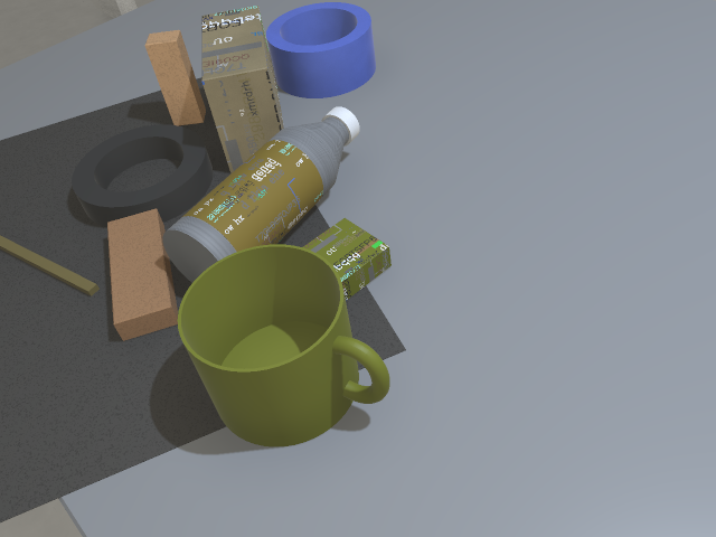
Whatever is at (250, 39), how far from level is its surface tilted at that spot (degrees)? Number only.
0

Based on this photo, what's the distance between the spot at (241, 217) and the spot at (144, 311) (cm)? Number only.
9.0

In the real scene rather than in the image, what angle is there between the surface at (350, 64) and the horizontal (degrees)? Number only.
90

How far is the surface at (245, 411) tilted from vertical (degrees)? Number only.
0

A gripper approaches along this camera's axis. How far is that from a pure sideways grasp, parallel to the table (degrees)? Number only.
45

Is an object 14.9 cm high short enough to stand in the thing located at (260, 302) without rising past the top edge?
no

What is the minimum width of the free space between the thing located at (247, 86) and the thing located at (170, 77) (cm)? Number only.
2.1

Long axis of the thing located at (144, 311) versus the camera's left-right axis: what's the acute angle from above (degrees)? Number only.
73

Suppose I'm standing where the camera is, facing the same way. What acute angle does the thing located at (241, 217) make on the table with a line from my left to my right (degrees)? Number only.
57

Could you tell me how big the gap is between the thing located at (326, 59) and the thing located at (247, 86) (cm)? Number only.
0.6

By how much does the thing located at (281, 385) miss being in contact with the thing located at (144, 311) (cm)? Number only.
5.0

